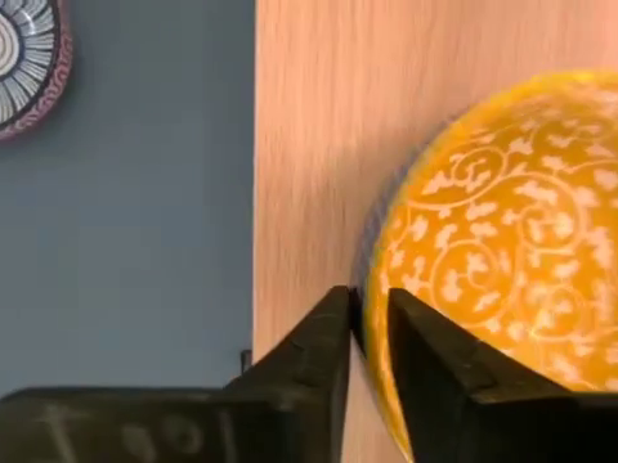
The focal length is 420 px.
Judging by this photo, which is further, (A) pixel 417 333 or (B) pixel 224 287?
(B) pixel 224 287

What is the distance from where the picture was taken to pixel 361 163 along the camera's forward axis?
11.9cm

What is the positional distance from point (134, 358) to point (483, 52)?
0.809ft

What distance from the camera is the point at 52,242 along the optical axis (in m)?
0.247

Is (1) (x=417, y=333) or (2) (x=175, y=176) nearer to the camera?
(1) (x=417, y=333)

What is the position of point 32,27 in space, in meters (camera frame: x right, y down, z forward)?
(-0.150, -0.111, 0.234)

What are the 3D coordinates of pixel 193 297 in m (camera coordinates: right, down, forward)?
(-0.071, 0.041, 0.265)

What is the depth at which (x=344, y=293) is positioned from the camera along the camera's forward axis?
10.1 cm

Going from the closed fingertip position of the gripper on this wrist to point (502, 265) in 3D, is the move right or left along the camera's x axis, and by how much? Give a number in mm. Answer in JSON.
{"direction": "right", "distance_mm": 45}

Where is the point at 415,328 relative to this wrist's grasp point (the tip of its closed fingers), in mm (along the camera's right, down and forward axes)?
(4, -1, -29)

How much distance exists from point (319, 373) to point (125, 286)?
0.223 meters

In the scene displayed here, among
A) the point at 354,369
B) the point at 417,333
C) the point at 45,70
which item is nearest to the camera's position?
the point at 417,333

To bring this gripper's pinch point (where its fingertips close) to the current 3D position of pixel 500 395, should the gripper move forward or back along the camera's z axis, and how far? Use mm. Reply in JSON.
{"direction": "back", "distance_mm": 53}

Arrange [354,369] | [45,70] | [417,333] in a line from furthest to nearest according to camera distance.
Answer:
1. [45,70]
2. [354,369]
3. [417,333]

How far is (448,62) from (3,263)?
10.02 inches

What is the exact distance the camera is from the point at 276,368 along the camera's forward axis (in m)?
0.065

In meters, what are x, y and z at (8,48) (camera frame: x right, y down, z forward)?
(-0.163, -0.099, 0.234)

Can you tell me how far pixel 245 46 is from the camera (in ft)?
0.868

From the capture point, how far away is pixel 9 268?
0.243m

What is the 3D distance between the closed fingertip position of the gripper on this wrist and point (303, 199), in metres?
0.034

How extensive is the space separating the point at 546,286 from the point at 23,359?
10.76 inches

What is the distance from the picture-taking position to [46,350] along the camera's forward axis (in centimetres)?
24.9

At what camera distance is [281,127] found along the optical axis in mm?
114

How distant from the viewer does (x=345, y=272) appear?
120 millimetres

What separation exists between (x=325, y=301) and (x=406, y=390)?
2.5 centimetres

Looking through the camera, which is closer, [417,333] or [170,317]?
[417,333]

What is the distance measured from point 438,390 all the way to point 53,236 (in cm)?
24.7
